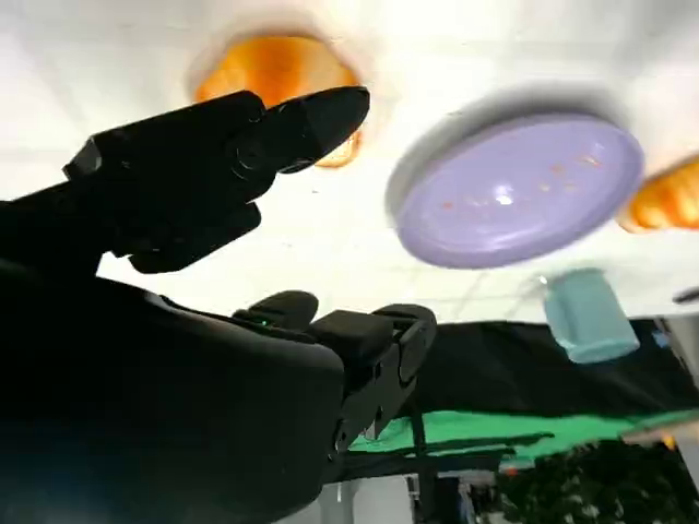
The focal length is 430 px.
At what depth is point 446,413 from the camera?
0.84 meters

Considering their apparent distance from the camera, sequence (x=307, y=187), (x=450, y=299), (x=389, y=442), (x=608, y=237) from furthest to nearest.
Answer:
(x=389, y=442) > (x=450, y=299) > (x=608, y=237) > (x=307, y=187)

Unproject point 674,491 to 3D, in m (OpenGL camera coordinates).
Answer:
(2.320, -1.618, -3.036)

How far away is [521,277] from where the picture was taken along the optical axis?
525mm

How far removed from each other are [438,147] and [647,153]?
181mm

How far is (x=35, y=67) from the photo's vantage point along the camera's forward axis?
0.749 feet

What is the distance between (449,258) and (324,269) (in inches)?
5.03

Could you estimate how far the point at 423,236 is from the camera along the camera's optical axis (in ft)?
1.29

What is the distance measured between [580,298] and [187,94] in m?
0.48

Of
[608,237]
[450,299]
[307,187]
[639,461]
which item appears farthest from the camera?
[639,461]

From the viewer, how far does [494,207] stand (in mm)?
384

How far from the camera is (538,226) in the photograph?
0.41 meters

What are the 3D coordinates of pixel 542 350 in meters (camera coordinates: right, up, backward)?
(0.431, -0.190, -0.955)

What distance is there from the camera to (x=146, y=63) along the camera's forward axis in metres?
0.23

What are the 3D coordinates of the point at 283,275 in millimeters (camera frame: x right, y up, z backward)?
(-70, -10, -452)

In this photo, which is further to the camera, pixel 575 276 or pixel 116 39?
pixel 575 276

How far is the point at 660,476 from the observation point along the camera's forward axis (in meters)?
3.11

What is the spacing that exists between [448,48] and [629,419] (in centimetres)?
107.0

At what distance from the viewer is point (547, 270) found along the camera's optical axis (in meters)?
0.52

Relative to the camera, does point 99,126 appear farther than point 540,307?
No

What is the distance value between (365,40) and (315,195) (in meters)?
0.14

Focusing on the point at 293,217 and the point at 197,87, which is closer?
the point at 197,87

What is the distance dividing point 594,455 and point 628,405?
9.874ft
